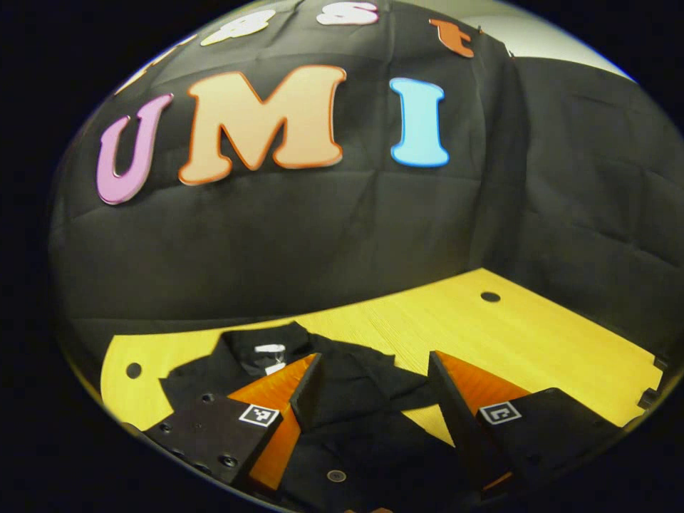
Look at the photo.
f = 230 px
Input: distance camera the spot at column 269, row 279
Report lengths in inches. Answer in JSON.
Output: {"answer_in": 19.1}
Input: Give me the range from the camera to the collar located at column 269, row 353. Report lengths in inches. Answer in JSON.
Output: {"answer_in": 13.0}
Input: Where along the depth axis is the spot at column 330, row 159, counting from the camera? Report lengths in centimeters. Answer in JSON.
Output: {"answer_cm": 42.2}
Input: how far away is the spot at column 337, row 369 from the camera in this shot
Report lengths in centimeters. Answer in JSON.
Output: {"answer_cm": 27.6}
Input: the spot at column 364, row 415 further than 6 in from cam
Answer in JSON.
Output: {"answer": true}
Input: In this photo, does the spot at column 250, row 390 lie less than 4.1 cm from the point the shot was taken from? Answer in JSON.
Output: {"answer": false}
